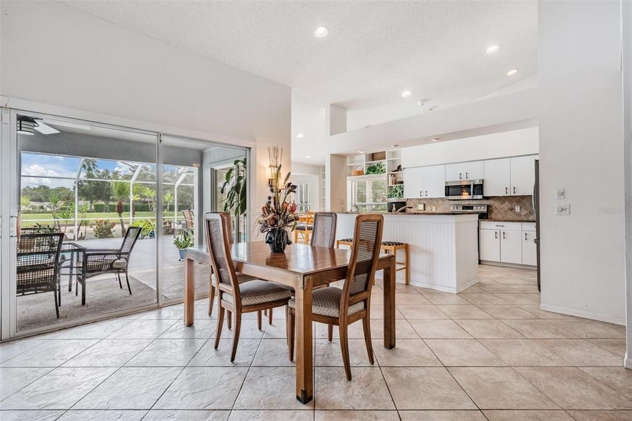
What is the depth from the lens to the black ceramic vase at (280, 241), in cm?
251.4
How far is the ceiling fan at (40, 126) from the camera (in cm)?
267.6
